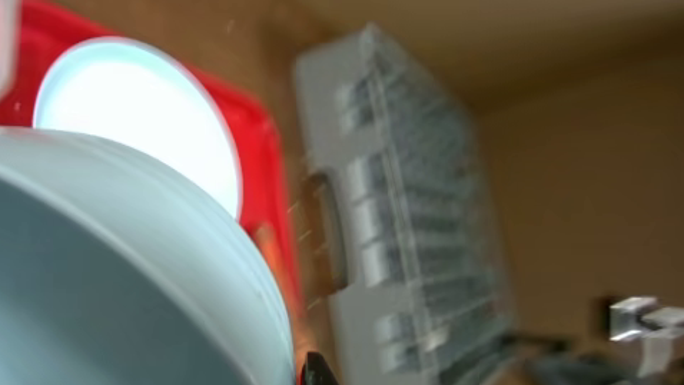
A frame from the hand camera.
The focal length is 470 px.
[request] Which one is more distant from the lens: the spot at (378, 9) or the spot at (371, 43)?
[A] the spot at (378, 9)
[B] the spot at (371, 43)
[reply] A
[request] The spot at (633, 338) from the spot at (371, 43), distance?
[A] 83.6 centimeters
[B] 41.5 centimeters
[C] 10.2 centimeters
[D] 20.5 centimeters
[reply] B
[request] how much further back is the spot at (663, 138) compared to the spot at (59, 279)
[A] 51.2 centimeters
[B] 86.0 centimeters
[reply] B
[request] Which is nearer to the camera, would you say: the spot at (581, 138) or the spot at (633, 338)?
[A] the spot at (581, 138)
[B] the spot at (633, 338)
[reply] B
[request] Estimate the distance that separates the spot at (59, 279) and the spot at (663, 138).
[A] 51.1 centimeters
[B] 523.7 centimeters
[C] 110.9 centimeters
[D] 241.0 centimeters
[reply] C
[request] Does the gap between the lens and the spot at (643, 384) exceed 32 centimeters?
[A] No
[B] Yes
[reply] B
